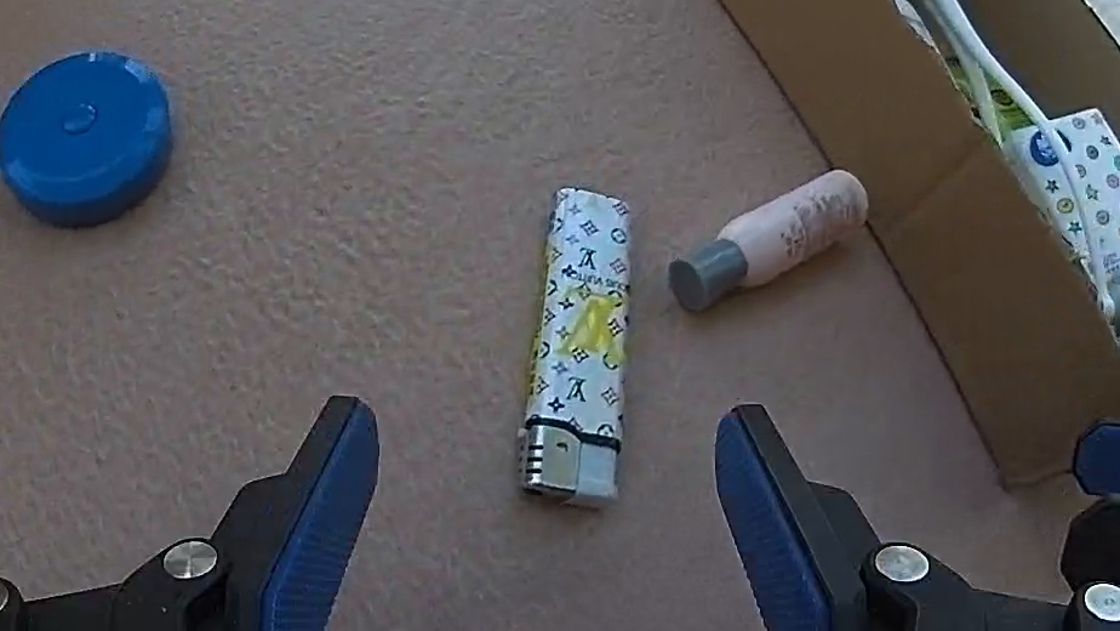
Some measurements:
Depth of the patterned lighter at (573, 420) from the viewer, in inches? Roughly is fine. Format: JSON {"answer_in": 6}
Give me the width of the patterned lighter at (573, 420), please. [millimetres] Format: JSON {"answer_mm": 22}
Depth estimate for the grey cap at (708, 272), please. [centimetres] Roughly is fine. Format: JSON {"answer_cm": 19}
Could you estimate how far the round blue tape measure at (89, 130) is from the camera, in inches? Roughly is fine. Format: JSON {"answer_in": 6}
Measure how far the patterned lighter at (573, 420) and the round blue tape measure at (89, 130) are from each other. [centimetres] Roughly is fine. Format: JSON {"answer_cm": 14}
